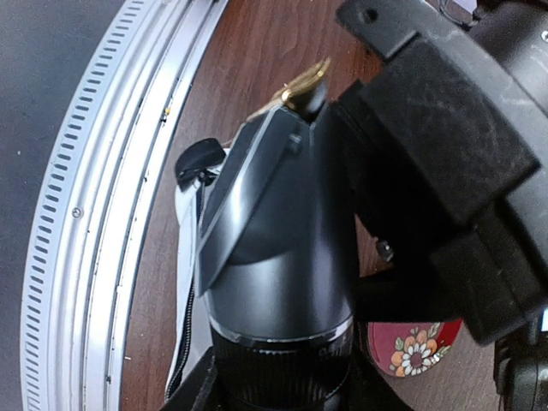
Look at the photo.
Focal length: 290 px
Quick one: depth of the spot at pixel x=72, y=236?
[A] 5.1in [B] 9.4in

B

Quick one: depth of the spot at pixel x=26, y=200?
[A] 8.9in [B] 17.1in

A

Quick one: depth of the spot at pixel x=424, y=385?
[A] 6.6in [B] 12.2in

B

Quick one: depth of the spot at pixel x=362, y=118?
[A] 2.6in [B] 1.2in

A

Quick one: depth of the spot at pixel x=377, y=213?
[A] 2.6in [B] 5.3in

A

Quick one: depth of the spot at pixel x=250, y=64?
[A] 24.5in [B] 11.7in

B

